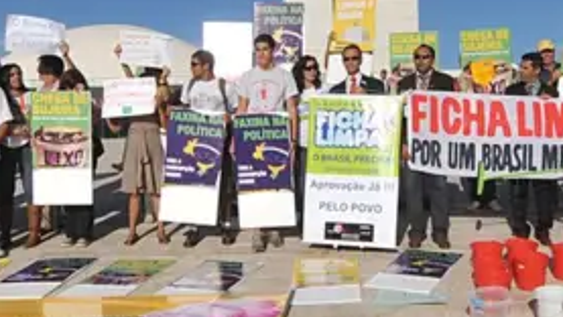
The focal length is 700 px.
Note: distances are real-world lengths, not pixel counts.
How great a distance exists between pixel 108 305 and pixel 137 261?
1.47 m

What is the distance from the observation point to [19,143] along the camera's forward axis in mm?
7666

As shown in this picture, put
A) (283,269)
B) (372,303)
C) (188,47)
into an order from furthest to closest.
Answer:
(188,47) → (283,269) → (372,303)

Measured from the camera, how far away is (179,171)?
24.8ft

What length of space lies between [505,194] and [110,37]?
52778 mm

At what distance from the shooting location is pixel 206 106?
7428 mm

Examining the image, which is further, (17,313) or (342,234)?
(342,234)

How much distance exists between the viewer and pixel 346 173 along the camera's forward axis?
22.9ft

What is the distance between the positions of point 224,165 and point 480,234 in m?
2.92

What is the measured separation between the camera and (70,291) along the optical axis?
592 cm

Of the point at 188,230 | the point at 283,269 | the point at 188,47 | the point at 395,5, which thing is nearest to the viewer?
the point at 283,269

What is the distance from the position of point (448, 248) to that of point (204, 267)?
7.93 ft

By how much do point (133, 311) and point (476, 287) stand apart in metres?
2.67

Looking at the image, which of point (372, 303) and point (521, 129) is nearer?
point (372, 303)

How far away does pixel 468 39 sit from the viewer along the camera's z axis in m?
10.2

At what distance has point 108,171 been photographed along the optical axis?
15.2m

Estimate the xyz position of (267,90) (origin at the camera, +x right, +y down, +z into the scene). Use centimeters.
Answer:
(-14, -72, 731)

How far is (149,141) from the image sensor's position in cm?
767

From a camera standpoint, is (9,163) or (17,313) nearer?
(17,313)

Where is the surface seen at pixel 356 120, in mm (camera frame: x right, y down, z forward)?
(756, -381, 6915)

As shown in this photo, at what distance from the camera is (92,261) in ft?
23.2

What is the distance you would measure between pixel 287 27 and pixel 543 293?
22.7 ft

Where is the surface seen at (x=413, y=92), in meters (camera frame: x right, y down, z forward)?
(1.29, -0.65, 6.69)
